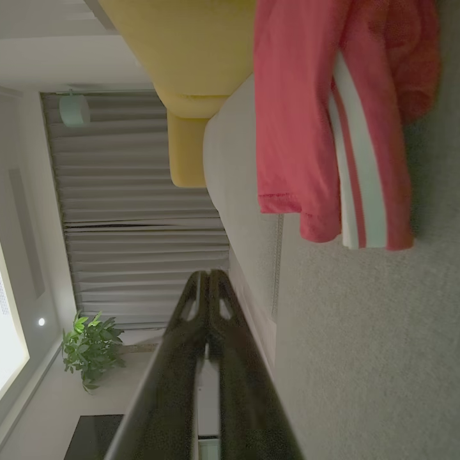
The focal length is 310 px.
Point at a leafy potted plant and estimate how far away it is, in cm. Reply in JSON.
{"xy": [92, 348], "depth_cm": 334.5}
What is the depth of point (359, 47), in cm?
13.7
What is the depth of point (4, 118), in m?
3.092
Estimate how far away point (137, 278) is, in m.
4.085
